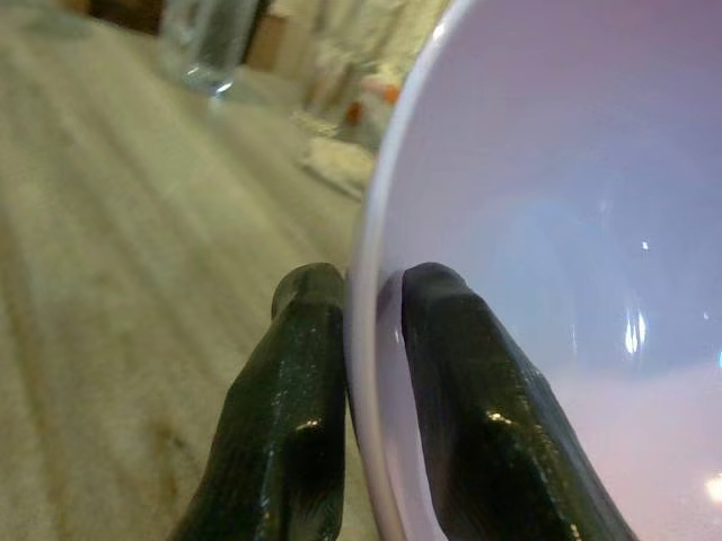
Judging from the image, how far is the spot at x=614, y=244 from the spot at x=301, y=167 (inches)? Around 14.3 in, point to point.
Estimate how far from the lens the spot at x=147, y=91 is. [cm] That's 46.2 cm.
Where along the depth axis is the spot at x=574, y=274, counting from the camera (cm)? Around 12.7 cm.
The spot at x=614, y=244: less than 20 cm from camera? yep
